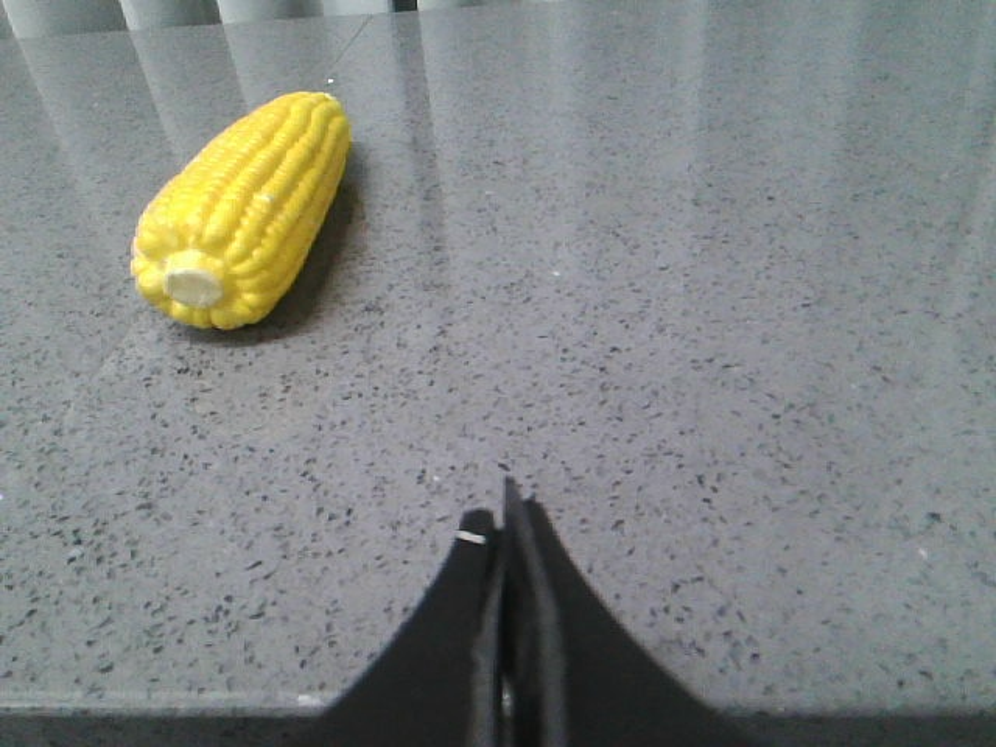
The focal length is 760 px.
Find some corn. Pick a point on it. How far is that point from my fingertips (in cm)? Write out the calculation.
Where the fingertips would meet: pixel (512, 565), depth ≈ 11.7 cm
Corn: pixel (248, 209), depth ≈ 24.4 cm
Forward = object depth - fingertip depth = 24.4 - 11.7 = 12.7 cm
Right of the fingertips ≈ -8.1 cm
Down from the fingertips ≈ -7.8 cm
Straight-line distance = sqrt(forward^2 + right^2 + down^2) = sqrt(12.7^2 + (-8.1)^2 + (-7.8)^2) = 17.0 cm
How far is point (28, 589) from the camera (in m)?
0.178
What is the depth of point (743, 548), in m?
0.171
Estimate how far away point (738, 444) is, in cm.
19.8
